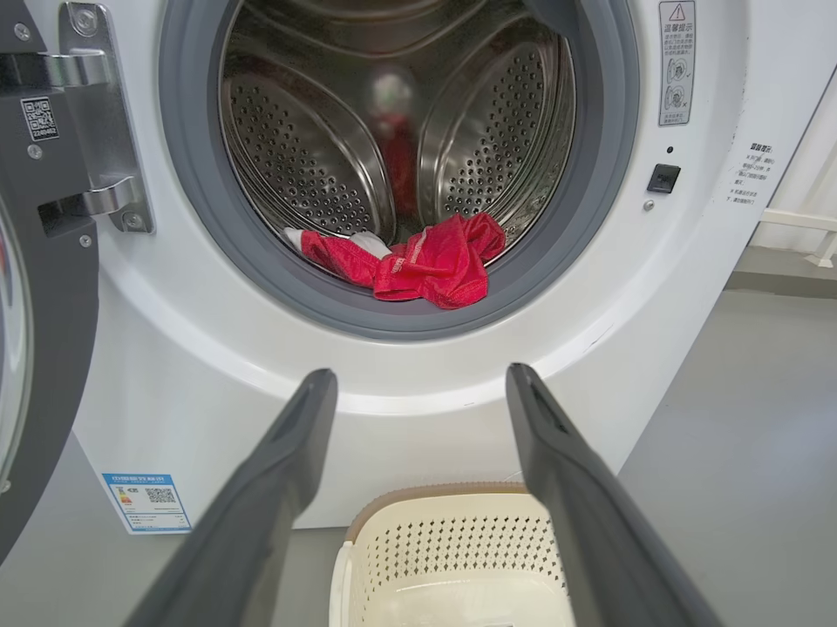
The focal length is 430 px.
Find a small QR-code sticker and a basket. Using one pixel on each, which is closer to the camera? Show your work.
Small QR-code sticker: at (37, 105), depth ≈ 20.4 cm
Basket: at (447, 556), depth ≈ 47.1 cm
Depths: 20.4 < 47.1
Closer: small QR-code sticker
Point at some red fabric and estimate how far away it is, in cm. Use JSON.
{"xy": [432, 268], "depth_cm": 40.4}
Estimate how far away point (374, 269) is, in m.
0.405
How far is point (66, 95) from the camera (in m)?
0.225
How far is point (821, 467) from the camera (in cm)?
70.2
